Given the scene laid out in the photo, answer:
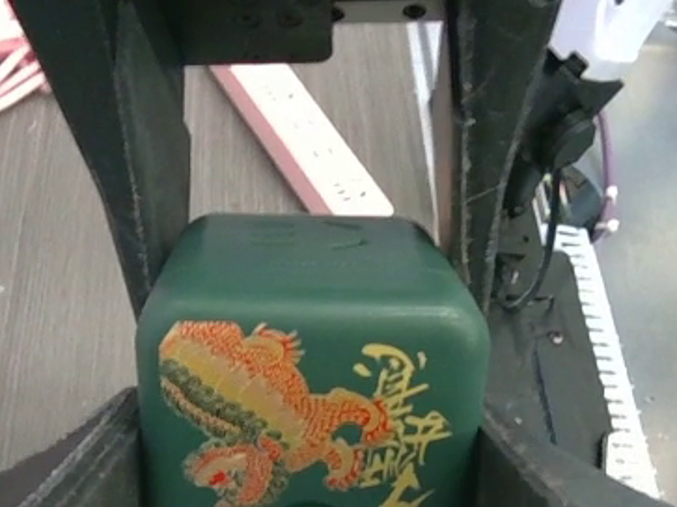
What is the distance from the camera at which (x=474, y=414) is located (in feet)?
0.388

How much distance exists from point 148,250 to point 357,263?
0.155ft

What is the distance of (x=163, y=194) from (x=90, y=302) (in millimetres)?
313

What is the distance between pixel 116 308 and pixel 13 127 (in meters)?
0.160

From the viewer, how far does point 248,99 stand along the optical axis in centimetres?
54.3

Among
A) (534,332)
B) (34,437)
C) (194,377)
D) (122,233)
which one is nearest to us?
(194,377)

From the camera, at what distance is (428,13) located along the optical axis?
0.183 m

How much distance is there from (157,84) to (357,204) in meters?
0.348

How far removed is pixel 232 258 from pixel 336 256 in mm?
18

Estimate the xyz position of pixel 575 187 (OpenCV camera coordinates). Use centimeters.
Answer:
(19.0, -5.2, 59.8)

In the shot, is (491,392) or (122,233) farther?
(491,392)

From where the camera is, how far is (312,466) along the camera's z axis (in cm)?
11.8

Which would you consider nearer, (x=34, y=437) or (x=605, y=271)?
(x=34, y=437)

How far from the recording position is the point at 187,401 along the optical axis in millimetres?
113

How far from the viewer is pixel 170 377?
0.112 meters

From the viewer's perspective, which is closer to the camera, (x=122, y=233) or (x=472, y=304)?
(x=472, y=304)

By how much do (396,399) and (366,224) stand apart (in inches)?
1.75

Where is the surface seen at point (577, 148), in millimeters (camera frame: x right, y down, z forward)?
(150, -66, 471)

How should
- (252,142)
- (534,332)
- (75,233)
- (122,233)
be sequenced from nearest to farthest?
(122,233), (75,233), (534,332), (252,142)

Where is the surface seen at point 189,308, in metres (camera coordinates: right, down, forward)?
(-0.023, 0.008, 0.111)

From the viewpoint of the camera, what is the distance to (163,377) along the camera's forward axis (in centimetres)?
11.2

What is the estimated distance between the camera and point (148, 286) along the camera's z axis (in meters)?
0.151

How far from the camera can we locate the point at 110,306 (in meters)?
0.448
